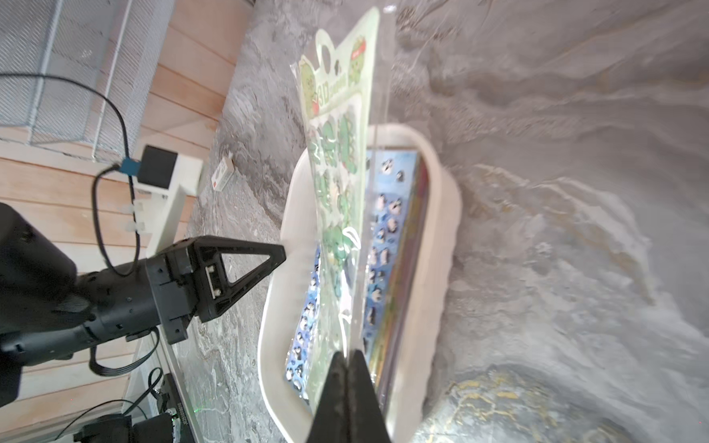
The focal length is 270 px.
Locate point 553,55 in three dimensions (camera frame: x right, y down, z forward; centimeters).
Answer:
(14.6, -11.4, 19.5)

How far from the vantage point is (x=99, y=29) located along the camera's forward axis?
0.416 metres

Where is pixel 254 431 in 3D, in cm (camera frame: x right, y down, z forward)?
(-13.7, 26.5, 37.1)

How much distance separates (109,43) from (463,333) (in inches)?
25.09

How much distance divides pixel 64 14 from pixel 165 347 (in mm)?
581

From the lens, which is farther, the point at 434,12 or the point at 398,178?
the point at 434,12

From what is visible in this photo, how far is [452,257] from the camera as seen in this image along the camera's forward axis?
222 mm

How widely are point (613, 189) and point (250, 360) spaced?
0.438 metres

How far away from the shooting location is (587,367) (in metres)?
0.168

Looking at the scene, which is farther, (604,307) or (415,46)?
(415,46)

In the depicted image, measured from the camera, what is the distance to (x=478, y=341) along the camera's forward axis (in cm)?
20.8

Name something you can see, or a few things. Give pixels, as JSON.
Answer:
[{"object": "stickers", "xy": [416, 225]}]

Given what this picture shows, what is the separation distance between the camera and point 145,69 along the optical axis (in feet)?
1.535

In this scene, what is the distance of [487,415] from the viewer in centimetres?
20.0

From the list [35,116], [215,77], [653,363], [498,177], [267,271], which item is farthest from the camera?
[215,77]

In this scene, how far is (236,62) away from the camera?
1.822ft

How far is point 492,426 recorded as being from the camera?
19.7cm

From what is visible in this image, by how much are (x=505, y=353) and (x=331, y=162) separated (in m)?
0.180
